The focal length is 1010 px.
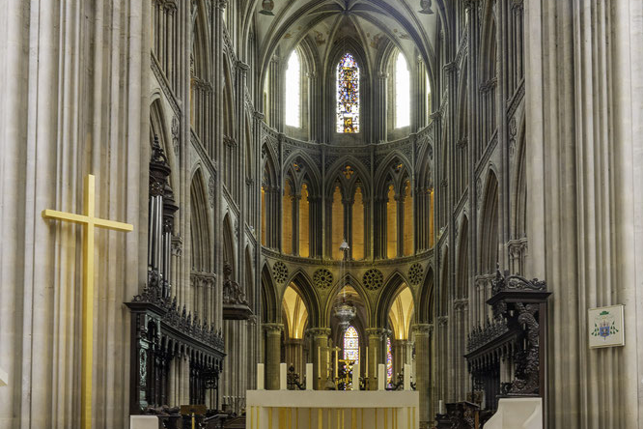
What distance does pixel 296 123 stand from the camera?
153ft

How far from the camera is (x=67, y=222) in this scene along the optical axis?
15667 millimetres

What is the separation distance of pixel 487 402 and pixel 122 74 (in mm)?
12515

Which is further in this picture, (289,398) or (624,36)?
(624,36)

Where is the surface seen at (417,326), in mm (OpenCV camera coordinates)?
(4174, 4846, 43947)

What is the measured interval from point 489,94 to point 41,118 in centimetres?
1554

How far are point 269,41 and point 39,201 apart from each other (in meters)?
27.8

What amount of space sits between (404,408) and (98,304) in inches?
334

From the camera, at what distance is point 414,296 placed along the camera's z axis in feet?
145

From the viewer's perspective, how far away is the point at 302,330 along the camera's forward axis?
1991 inches

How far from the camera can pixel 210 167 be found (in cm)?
3006

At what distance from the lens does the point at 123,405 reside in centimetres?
1723

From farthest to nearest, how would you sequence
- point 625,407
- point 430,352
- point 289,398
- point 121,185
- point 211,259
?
point 430,352, point 211,259, point 121,185, point 625,407, point 289,398

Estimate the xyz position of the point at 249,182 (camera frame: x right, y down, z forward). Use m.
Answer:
(-2.81, -1.26, 39.65)

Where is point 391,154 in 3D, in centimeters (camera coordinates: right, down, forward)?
(320, -275, 4638)

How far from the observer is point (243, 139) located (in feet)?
122

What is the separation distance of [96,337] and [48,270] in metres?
1.86

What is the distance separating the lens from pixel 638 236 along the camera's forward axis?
15.3 metres

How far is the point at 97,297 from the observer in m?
17.0

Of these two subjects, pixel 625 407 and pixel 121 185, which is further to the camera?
pixel 121 185

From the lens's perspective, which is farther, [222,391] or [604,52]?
[222,391]

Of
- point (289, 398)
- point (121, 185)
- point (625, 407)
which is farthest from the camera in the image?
point (121, 185)

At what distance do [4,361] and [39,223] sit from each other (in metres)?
2.13
